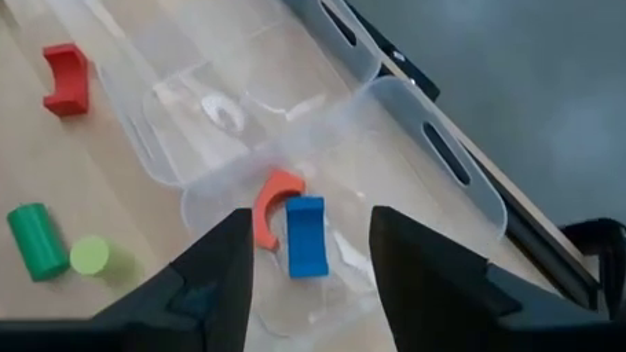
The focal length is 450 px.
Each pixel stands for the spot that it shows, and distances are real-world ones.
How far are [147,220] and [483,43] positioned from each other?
1308 millimetres

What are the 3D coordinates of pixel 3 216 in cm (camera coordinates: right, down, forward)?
(-27.8, 3.7, 37.7)

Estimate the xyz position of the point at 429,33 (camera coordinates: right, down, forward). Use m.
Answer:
(0.359, -0.443, 1.421)

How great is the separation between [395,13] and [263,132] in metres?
1.175

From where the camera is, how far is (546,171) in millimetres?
1313

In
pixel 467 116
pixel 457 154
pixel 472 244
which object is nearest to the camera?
pixel 457 154

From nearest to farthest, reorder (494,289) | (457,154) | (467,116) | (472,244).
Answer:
(494,289) → (457,154) → (472,244) → (467,116)

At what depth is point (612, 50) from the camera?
4.665 feet

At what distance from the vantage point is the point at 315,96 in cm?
41.9

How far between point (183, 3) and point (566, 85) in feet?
4.228

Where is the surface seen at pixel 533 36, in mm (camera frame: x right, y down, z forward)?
(670, -429, 1428)

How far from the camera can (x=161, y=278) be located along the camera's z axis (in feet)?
0.227

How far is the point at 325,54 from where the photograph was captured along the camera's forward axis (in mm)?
430

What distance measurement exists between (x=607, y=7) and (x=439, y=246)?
67.81 inches

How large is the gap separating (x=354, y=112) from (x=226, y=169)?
128 millimetres

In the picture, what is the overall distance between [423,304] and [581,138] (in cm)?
146.6

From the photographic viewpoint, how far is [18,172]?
38.8 cm

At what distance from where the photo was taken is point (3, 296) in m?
0.360

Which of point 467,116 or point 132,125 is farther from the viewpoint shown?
point 467,116

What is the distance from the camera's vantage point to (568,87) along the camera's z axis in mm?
1384

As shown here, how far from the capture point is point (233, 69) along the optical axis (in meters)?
0.424

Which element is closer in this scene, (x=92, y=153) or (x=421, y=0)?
(x=92, y=153)
